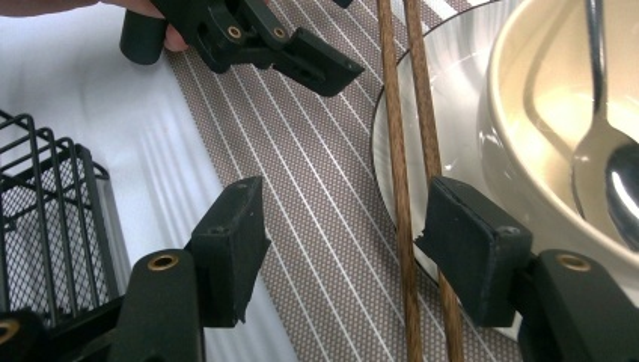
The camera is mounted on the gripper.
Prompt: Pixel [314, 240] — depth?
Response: The camera is 170 mm from pixel [314, 240].

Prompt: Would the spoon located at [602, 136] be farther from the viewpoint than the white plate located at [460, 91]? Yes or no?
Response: no

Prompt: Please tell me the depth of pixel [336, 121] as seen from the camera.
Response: Depth: 196 mm.

